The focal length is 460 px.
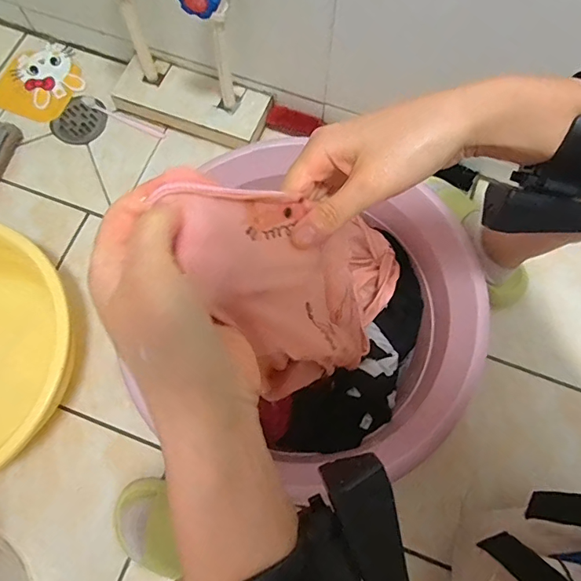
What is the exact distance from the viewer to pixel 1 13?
3.017ft

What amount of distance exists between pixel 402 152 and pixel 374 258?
0.41 metres

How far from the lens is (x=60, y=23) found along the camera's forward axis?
34.58 inches

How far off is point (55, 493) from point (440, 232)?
67.3cm

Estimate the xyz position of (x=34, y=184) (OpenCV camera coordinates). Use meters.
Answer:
(-0.461, -0.191, 0.825)

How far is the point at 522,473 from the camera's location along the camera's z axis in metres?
0.68

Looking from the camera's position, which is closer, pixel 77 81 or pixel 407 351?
pixel 407 351

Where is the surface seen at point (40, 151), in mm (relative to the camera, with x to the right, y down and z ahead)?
(-463, -257, 851)

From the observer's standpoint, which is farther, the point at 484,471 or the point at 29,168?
the point at 29,168

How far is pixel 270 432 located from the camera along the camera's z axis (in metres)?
0.57

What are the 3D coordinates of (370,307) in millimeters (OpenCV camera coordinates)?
(114, 24, 648)

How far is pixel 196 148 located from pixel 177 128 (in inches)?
1.96

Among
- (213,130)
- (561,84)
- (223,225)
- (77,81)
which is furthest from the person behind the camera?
(77,81)

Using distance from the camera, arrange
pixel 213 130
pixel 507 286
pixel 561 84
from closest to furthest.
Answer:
pixel 561 84
pixel 507 286
pixel 213 130

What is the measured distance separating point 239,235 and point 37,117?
835mm

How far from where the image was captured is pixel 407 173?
256 millimetres

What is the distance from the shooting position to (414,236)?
67.4cm

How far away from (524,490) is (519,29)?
2.045 ft

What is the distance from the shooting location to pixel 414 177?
258 mm

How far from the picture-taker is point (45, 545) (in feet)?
2.16

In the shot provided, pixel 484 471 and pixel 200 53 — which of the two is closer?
pixel 484 471

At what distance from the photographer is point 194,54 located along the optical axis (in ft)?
2.68

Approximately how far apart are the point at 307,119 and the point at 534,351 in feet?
1.86
